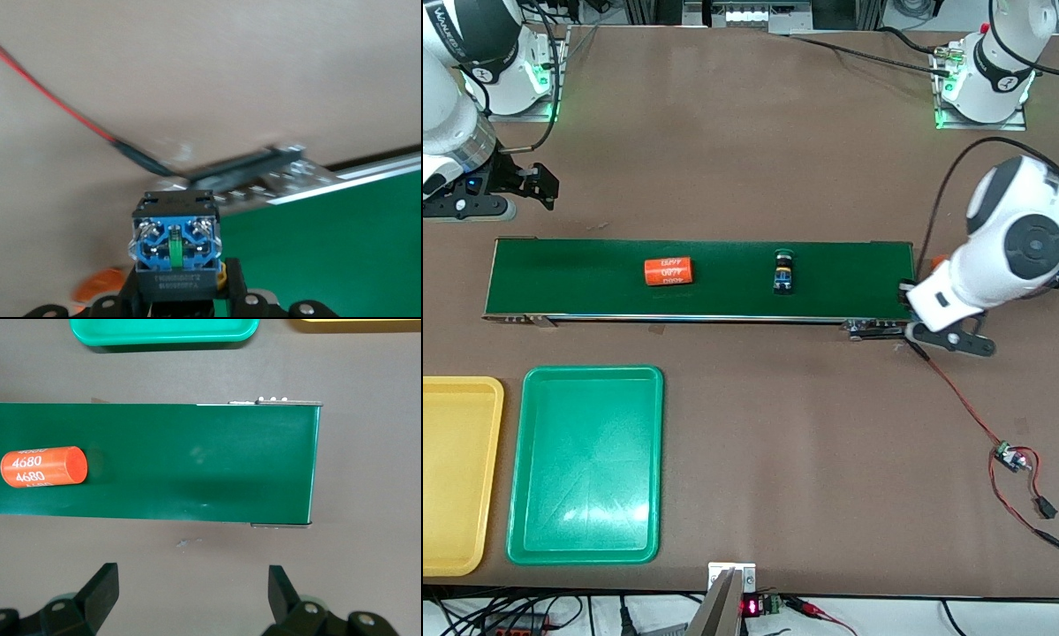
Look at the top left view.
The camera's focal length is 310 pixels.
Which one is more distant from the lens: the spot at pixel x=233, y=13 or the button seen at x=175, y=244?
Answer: the spot at pixel x=233, y=13
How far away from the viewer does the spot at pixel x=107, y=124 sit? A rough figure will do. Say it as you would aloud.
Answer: twenty-six centimetres
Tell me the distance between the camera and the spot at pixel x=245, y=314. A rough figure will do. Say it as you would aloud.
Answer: eleven centimetres
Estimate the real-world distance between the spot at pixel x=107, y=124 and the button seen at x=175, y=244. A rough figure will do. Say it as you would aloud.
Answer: seventeen centimetres
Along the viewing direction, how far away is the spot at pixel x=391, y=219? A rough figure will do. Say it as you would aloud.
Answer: twenty-three centimetres
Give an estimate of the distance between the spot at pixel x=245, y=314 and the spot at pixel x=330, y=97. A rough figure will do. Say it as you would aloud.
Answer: twenty-two centimetres
